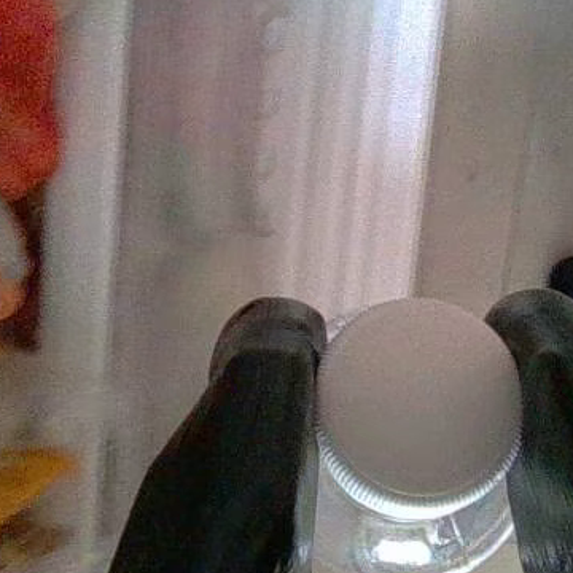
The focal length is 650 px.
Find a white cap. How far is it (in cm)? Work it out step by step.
Position in the image: (417, 424)
Opposite edges: (419, 300), (419, 518)
Size in the image = 518 − 300 = 218 px
True size ≈ 2.8 cm
Depth = focal length × true size ÷ size in the image = 650 × 2.8 ÷ 218 = 8.3 cm
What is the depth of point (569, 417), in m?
0.07
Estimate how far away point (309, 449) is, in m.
0.08
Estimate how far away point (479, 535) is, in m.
0.09
